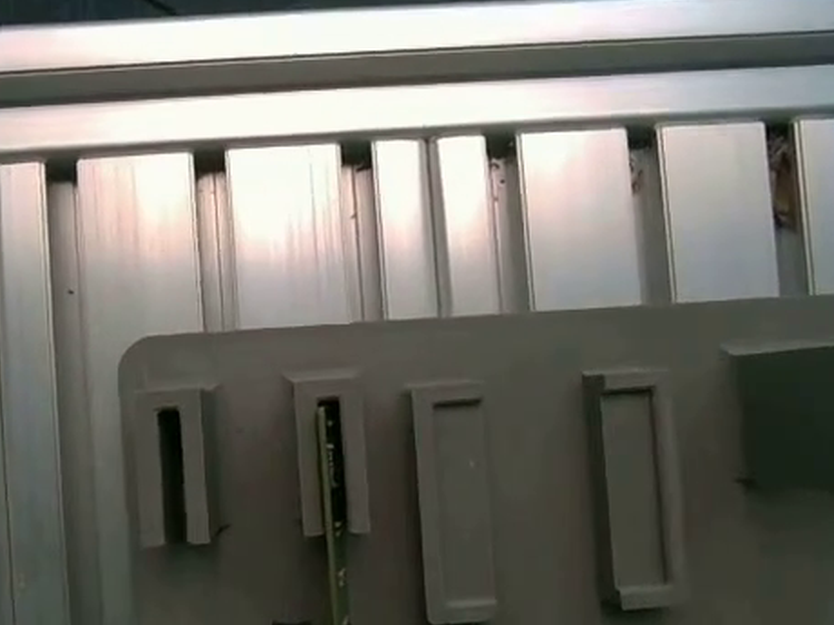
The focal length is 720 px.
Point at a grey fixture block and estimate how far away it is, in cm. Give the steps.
Pixel: (818, 403)
Endpoints: (816, 344), (822, 489)
Size in the image = sqrt((822 - 816)**2 + (489 - 344)**2) = 145 px
Actual size ~ 3.3 cm
Depth = focal length * actual size / size in the image = 720 * 3.3 / 145 = 16.4 cm
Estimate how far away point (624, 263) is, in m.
0.196
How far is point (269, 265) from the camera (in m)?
0.193
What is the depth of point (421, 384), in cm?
17.6
